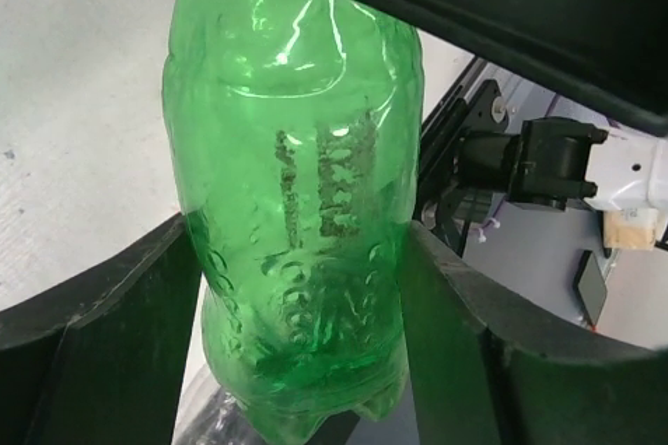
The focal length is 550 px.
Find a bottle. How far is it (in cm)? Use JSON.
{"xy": [294, 83], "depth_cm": 11.0}
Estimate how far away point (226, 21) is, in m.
0.11
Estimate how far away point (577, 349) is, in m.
0.07
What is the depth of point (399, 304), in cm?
14.3
